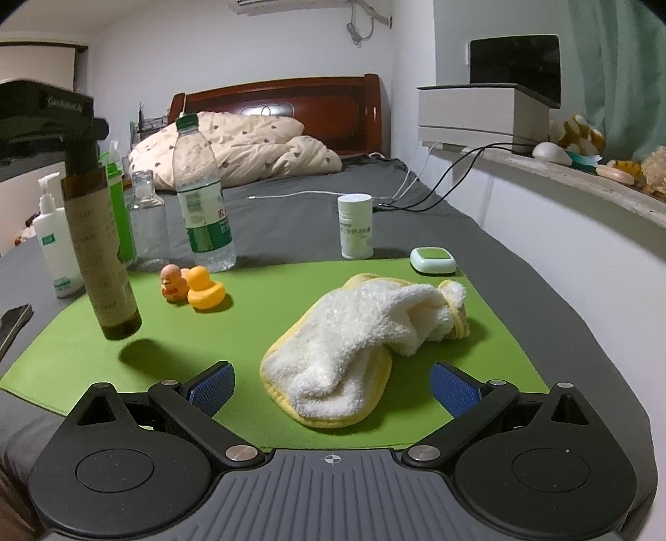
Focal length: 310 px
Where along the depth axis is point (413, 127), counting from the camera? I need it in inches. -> Looks like 47 inches.
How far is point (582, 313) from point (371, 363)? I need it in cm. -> approx 27 centimeters
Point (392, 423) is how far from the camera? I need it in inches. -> Point (392, 423) sits about 7 inches away.
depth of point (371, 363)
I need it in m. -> Around 0.20 meters.
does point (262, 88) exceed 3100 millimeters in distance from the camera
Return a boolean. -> false
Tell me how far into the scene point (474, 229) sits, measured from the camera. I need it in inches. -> Estimated at 21 inches.
